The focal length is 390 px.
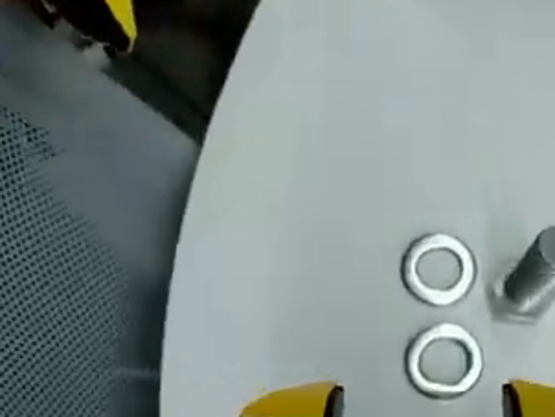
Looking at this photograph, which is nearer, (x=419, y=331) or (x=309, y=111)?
(x=419, y=331)

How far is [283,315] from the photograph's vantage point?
0.625 ft

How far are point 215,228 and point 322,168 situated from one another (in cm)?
7.1

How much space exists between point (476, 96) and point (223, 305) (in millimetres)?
194

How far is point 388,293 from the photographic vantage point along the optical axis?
0.582 ft

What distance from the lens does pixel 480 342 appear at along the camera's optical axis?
0.152 metres

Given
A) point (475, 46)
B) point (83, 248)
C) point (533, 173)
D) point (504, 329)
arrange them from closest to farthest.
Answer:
point (504, 329)
point (533, 173)
point (83, 248)
point (475, 46)

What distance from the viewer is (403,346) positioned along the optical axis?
0.164m

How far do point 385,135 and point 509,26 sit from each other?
0.143 m

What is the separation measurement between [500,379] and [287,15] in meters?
0.310

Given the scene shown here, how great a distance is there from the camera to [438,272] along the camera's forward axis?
0.568ft

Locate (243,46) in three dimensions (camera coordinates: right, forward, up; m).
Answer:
(-0.035, 0.303, 0.131)

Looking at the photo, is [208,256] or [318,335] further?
[208,256]

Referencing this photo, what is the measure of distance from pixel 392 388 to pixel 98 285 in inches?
6.67

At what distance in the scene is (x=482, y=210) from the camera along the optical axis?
0.179 m

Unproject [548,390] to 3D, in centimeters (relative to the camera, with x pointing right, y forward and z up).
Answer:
(6.7, 7.5, -4.9)

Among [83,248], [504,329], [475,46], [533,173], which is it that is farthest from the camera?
[475,46]

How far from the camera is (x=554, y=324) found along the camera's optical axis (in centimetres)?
14.1

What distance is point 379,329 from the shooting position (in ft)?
0.562

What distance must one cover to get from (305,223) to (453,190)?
81 millimetres

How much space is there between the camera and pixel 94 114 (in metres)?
0.210

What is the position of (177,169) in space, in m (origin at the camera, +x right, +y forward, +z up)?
(-0.069, 0.257, 0.025)

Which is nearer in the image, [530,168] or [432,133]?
[530,168]
